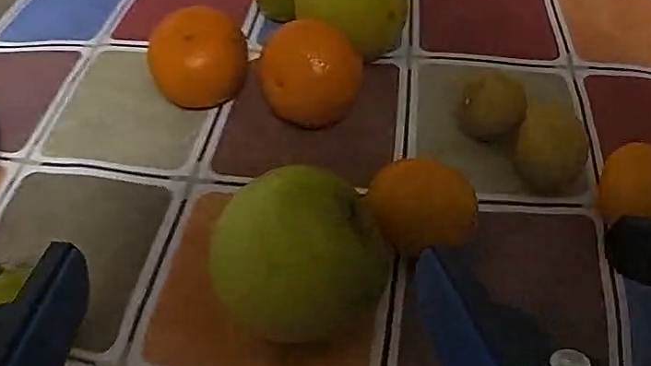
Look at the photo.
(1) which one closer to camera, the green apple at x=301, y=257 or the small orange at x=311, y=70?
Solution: the green apple
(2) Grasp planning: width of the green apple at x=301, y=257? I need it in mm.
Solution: 45 mm
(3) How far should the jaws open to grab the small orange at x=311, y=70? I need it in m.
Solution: 0.038 m
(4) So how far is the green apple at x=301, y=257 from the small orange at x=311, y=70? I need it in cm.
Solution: 8.3 cm
